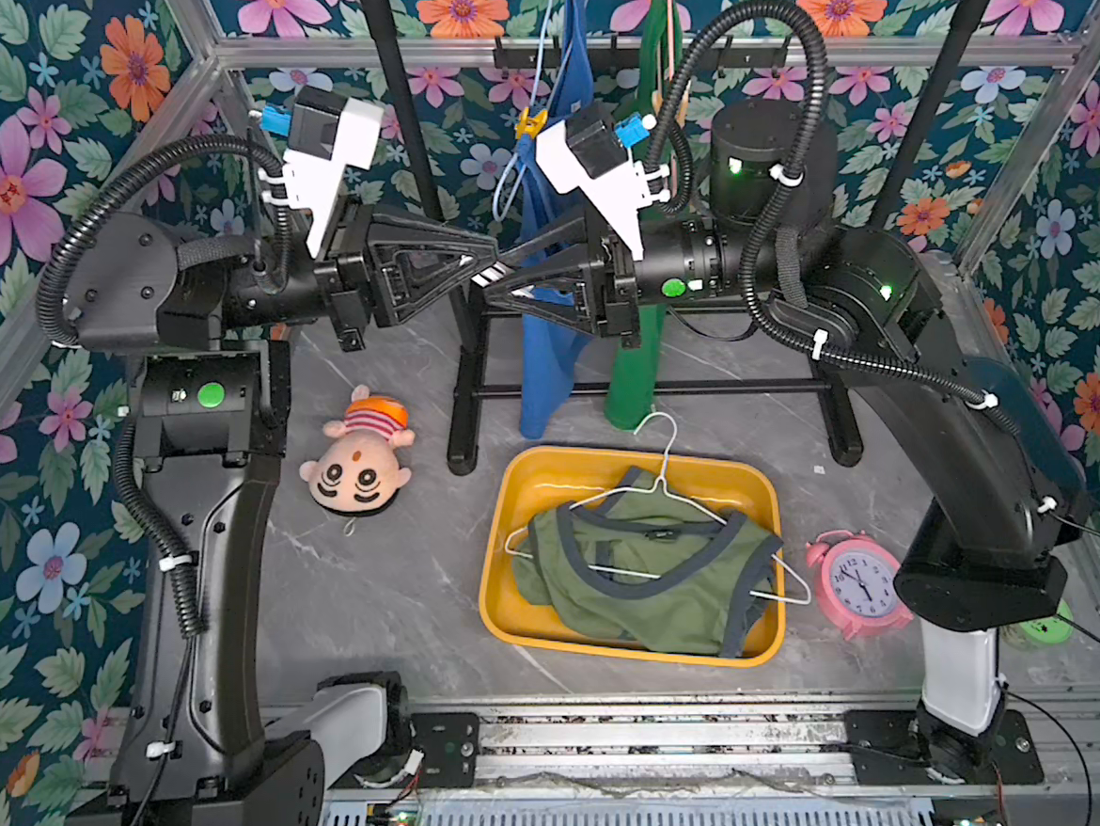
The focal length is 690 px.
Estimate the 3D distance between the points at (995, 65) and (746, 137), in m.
0.813
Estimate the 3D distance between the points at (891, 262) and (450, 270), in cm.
27.7
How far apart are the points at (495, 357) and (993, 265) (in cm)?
87.6
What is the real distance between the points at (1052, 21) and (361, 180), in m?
1.045
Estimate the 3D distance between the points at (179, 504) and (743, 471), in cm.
66.3
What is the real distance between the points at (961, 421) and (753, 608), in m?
0.485
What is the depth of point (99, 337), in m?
0.347
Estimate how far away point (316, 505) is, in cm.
89.1
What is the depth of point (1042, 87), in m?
1.013
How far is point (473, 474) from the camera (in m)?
0.969
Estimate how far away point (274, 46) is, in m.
0.951
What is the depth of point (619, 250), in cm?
44.0
